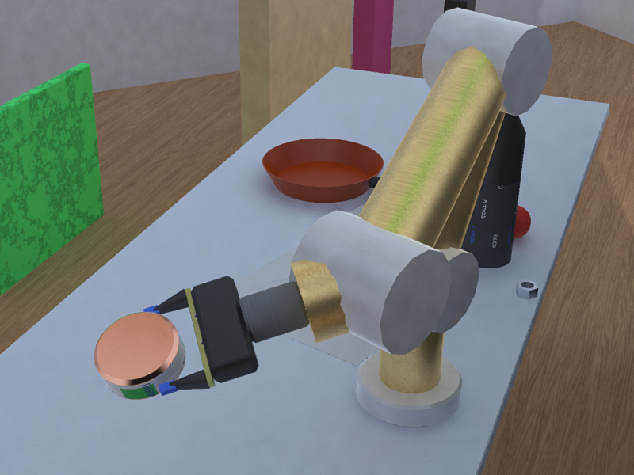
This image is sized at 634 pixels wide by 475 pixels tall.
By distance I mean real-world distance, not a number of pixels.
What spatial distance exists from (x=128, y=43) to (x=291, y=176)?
261.9 centimetres

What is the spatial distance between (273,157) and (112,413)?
82.0 centimetres

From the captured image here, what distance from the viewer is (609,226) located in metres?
3.385

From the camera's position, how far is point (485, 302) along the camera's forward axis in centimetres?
163.3

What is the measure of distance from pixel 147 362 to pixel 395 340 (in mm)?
238

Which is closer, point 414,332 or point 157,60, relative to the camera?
point 414,332

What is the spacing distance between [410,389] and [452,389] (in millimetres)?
59

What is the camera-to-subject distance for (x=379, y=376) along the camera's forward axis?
1.389 m

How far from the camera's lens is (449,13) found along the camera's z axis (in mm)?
1268

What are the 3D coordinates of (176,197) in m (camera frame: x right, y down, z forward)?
(-0.487, -0.139, 3.532)

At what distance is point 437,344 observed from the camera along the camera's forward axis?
1.336m

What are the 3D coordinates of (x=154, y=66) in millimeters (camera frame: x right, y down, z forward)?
(-725, -764, 4538)

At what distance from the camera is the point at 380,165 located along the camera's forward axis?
2009 mm

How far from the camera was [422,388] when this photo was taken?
135.4 centimetres

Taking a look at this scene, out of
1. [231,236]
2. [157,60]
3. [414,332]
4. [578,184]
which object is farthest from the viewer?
[157,60]

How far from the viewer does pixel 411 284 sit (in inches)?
37.79

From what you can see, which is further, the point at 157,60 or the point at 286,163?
the point at 157,60
